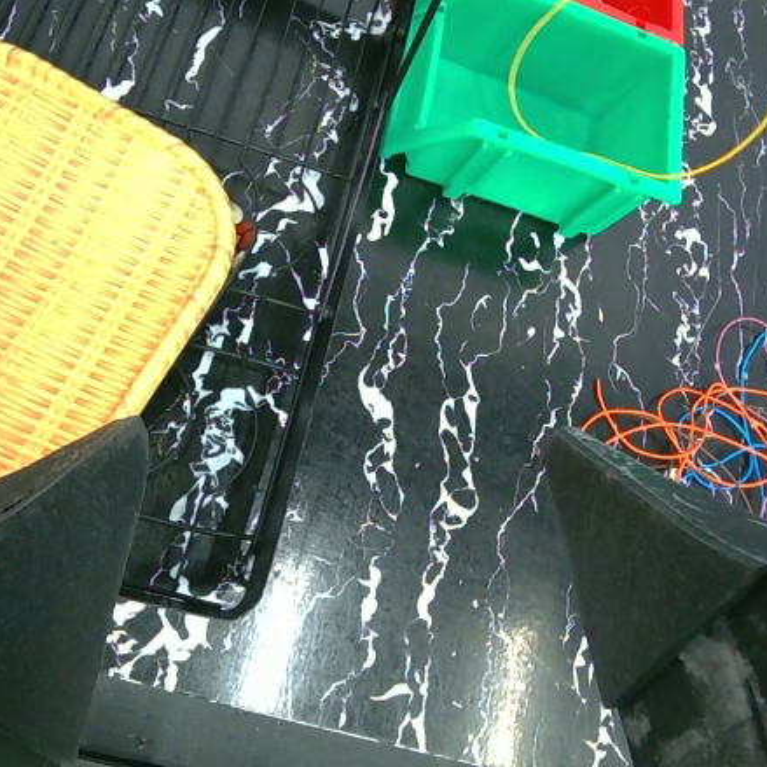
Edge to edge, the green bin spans 18 cm.
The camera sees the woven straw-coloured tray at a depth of 33 cm.
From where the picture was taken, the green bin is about 48 cm away.
